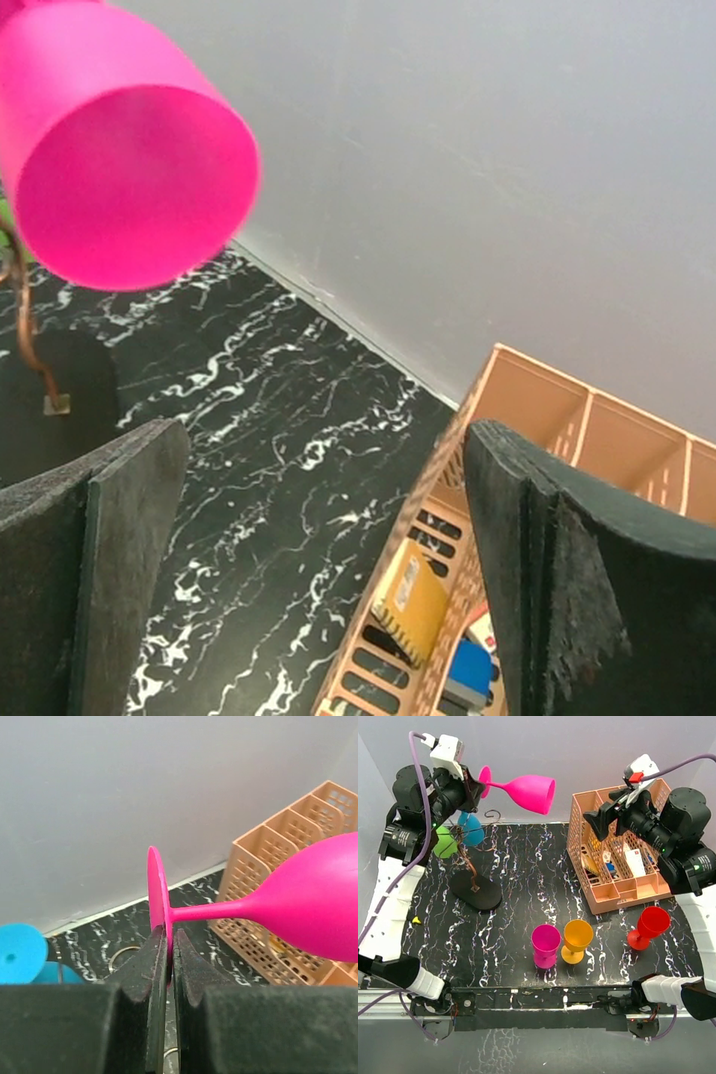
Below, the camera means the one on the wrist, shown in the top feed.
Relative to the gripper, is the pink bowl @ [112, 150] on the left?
Yes.
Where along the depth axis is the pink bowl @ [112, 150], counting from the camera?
20.0 centimeters.
